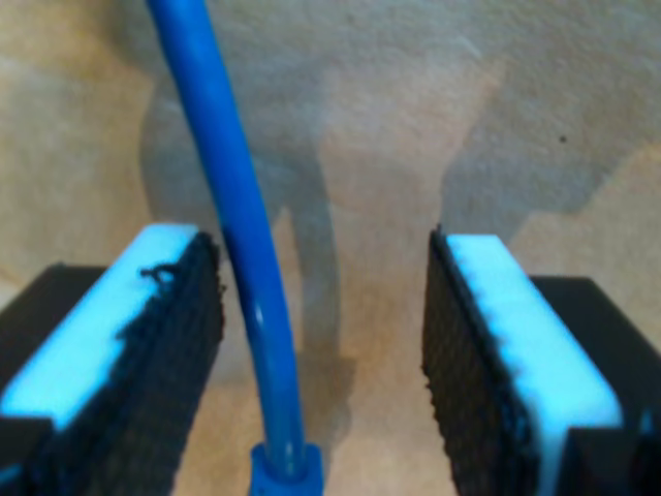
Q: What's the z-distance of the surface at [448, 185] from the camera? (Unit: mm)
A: 116 millimetres
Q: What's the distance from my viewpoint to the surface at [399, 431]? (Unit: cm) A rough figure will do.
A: 14 centimetres
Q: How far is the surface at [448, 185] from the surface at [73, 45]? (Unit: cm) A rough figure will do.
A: 7 centimetres
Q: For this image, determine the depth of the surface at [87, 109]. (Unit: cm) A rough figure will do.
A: 11 centimetres
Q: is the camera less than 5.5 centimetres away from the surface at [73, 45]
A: no
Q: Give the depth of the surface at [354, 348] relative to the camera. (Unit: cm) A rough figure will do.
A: 13 centimetres
